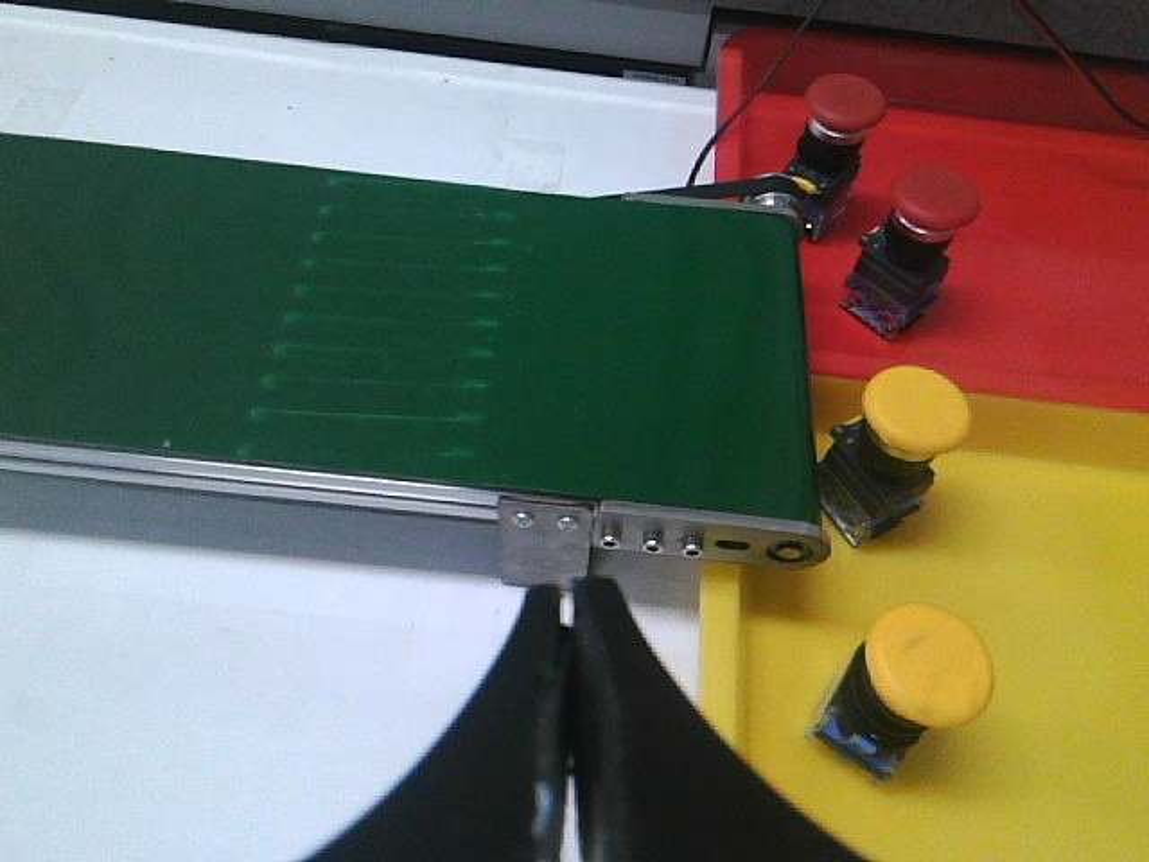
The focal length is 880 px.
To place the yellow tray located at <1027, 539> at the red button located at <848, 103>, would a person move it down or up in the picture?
up
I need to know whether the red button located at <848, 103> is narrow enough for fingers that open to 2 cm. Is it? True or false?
False.
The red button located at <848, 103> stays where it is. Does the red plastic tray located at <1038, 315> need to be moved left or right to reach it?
left
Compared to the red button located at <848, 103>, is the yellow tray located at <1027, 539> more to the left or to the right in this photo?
right
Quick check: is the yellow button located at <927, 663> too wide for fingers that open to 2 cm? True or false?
True.
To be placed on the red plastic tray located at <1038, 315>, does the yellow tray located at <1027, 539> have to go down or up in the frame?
up
